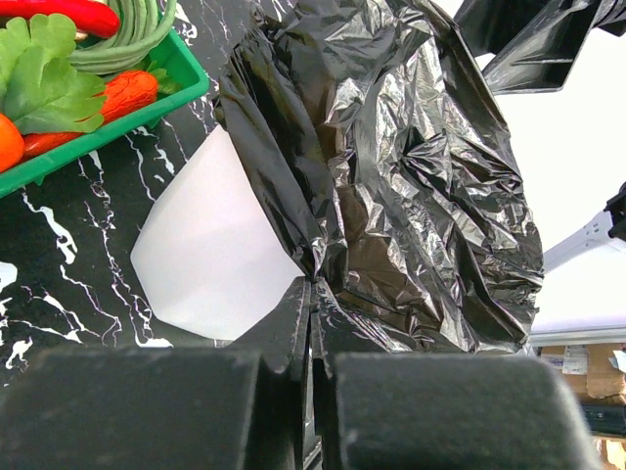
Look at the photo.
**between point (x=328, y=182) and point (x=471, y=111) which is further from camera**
Point (x=471, y=111).

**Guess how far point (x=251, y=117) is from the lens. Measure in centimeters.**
15.8 cm.

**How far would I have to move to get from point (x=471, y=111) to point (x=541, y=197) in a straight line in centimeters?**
75.3 cm.

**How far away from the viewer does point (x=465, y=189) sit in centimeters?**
25.2 cm.

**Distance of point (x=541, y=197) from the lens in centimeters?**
89.5 cm.

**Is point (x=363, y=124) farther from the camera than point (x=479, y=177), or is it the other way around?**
Point (x=479, y=177).

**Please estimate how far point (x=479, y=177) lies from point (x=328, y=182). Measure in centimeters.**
16.3 cm.

